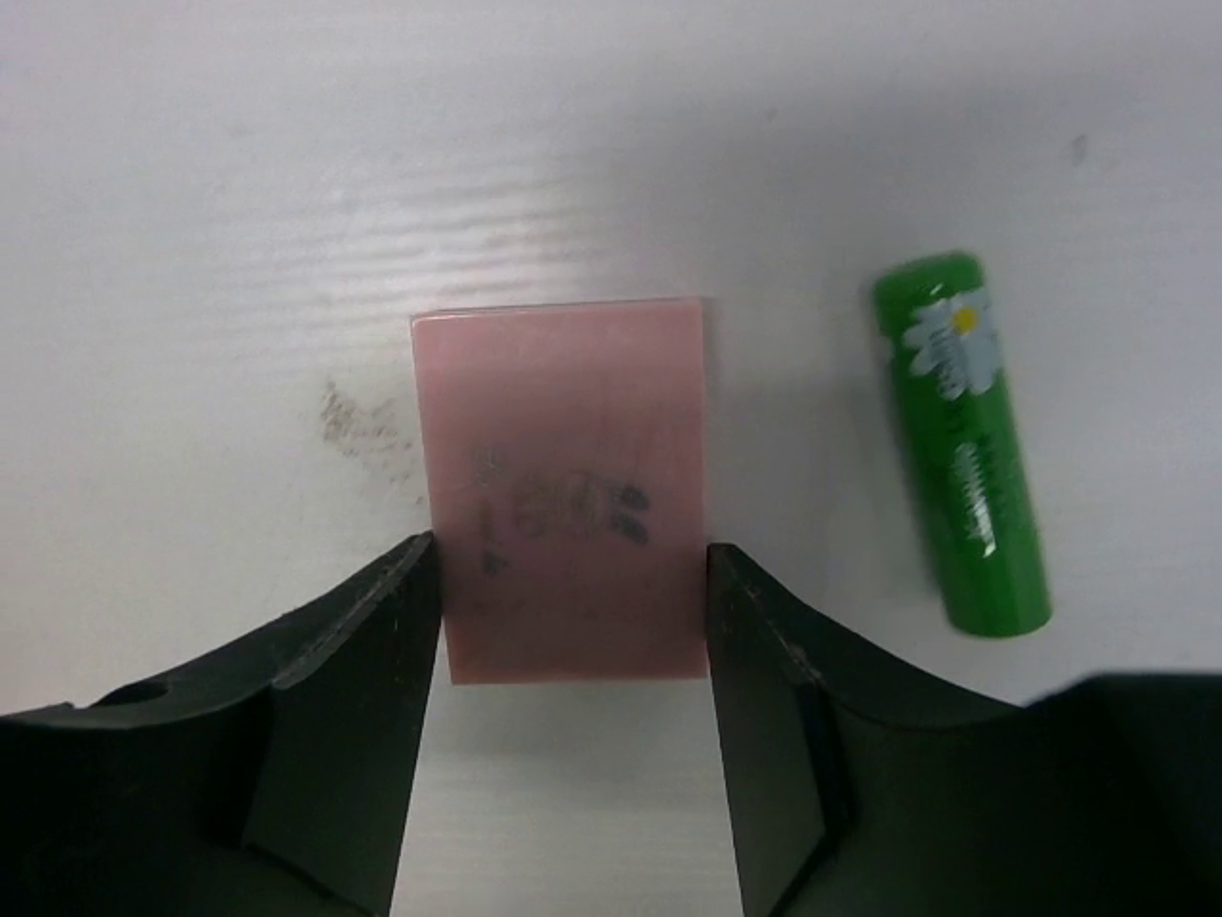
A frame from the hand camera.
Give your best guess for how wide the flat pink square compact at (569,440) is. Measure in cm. about 5.0 centimetres
